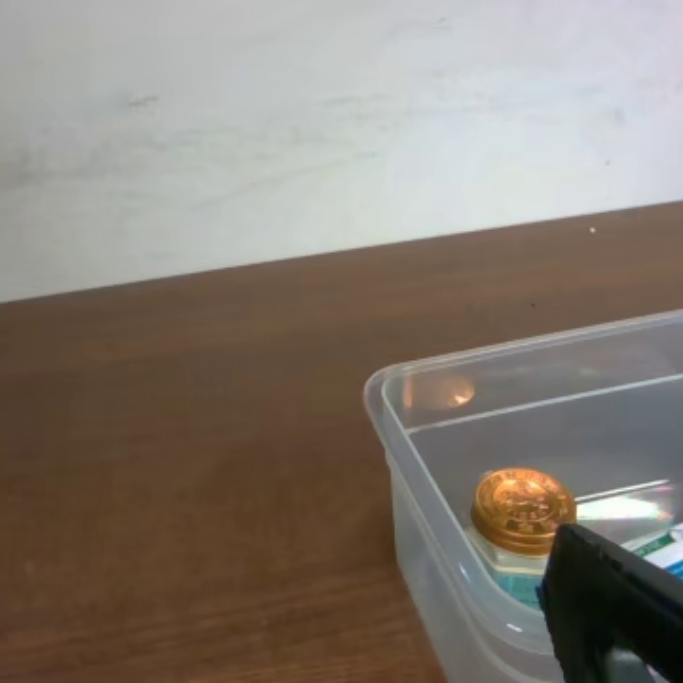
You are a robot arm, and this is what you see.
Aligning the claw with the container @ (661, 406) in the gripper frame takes 19 cm right and 8 cm down.
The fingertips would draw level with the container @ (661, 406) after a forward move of 17 cm.
